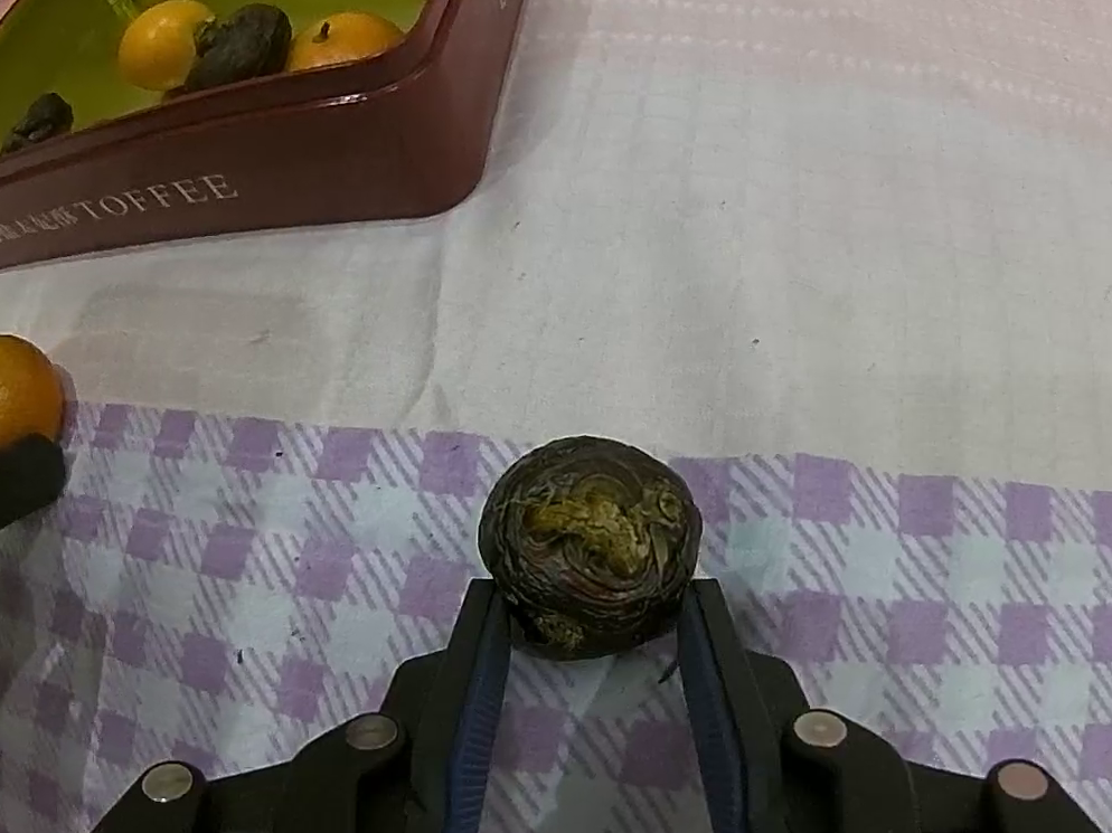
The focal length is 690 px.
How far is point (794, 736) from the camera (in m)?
0.077
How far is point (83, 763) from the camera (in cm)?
12.3
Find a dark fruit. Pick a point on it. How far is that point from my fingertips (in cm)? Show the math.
Where the fingertips would meet: pixel (597, 617), depth ~ 12.9 cm
Dark fruit: pixel (584, 546), depth ~ 11.0 cm
Forward = object depth - fingertip depth = 11.0 - 12.9 = -1.9 cm
Right of the fingertips ~ -0.2 cm
Down from the fingertips ~ -1.7 cm
Straight-line distance = sqrt(forward**2 + right**2 + down**2) = sqrt((-1.9)**2 + (-0.2)**2 + (-1.7)**2) = 2.6 cm
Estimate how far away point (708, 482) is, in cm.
13.6
